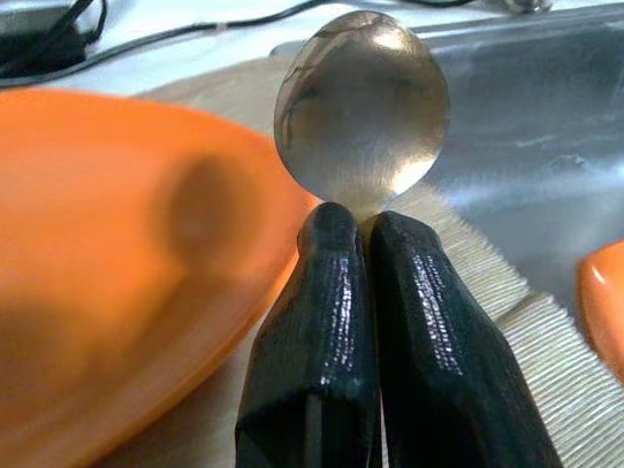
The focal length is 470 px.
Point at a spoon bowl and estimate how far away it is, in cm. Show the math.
Pixel: (362, 117)
Edges: (313, 192), (412, 33)
Size in the image = sqrt((412 - 313)^2 + (192 - 33)^2) = 187 px
Actual size ≈ 4.6 cm
Distance = focal length * actual size / size in the image = 470 * 4.6 / 187 = 11.6 cm
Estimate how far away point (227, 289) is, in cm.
16.9
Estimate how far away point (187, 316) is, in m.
0.16
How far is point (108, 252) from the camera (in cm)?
18.7
